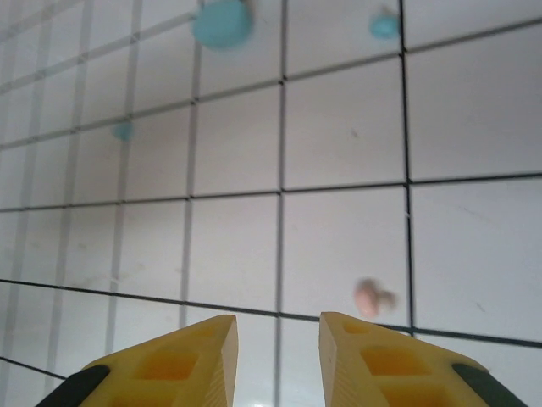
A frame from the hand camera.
If I'm looking through this camera, how far away is the spot at (212, 236), in centimetres?

30.9

From this vantage point, how far off is the spot at (208, 13), in centimetres?

31.6

Tell me the distance from the viewpoint to the teal case @ (222, 21). [centimetres]

30.7

Need depth of the spot at (125, 89) from the camera. [centimetres]

39.7

If I'm looking through this camera, how far away is the spot at (264, 141), in centimetres?

29.7

From the camera, how far is the spot at (334, 95), in centimetres?

27.1

Any idea how far the teal case @ (222, 21) is from the spot at (208, 13), in centimetres?

2.1

From the camera, how far is the spot at (312, 292), in centimetres?

25.8

